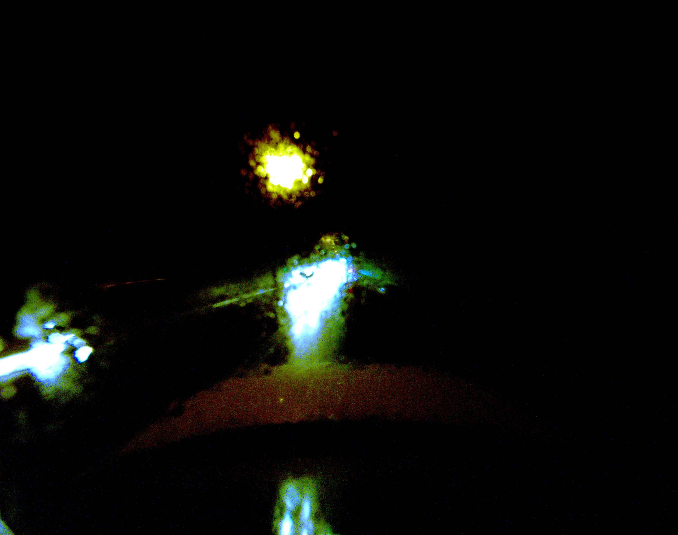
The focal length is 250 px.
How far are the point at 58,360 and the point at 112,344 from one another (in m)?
0.41

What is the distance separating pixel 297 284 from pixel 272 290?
3992mm

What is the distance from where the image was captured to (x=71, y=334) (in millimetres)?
2606

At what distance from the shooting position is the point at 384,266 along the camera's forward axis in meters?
24.6

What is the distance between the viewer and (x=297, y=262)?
21.6 meters

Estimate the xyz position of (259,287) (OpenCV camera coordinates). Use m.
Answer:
(-6.26, 1.57, 18.89)

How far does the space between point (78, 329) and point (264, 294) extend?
12957mm

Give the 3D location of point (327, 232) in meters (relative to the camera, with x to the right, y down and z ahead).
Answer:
(-1.55, -3.22, 24.76)

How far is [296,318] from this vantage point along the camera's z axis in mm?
7649

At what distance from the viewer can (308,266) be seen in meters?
21.7

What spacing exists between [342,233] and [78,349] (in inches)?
999

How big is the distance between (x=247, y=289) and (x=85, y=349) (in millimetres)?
14743

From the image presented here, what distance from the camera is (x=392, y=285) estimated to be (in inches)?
718

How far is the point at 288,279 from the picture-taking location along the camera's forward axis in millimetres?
21321

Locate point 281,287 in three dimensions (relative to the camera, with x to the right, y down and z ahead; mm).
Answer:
(-4907, 1689, 19895)

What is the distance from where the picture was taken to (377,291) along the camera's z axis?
1590 centimetres

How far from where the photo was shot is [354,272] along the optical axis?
1564 inches
